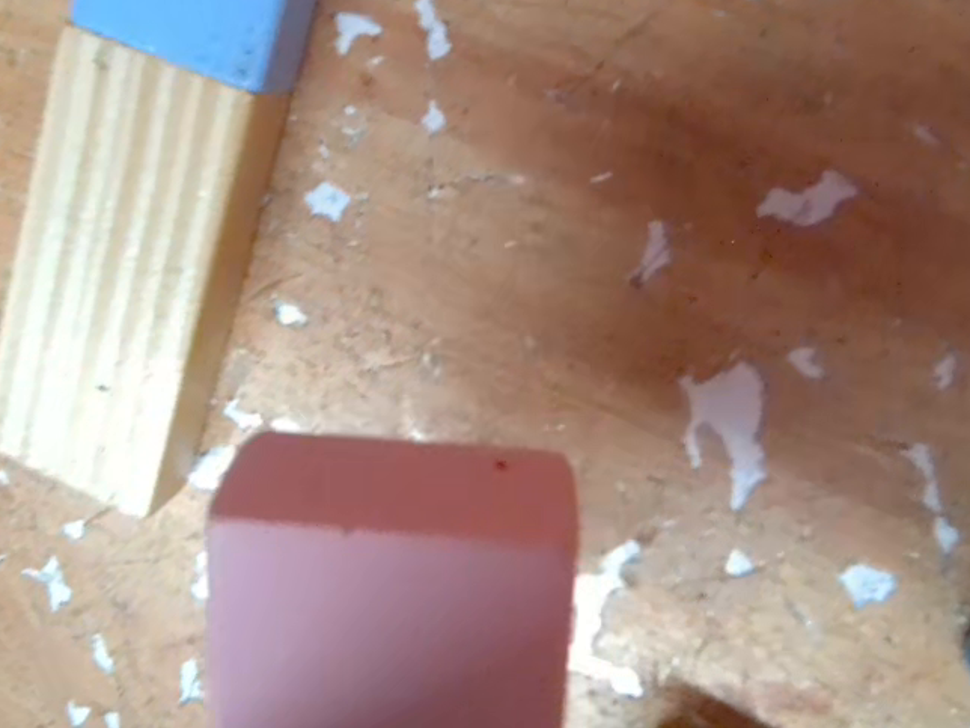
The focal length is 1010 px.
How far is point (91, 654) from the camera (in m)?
0.17
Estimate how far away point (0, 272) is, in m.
0.16
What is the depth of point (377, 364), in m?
0.15
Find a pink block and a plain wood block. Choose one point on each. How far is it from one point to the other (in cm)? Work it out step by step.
Pink block: at (395, 553), depth ~ 7.8 cm
Plain wood block: at (154, 139), depth ~ 13.6 cm
Gap across the image ~ 4.9 cm
Depth gap = 13.6 - 7.8 = 5.8 cm
Total distance = sqrt(gap across the image**2 + depth gap**2) = sqrt(4.9**2 + 5.8**2) = 7.6 cm
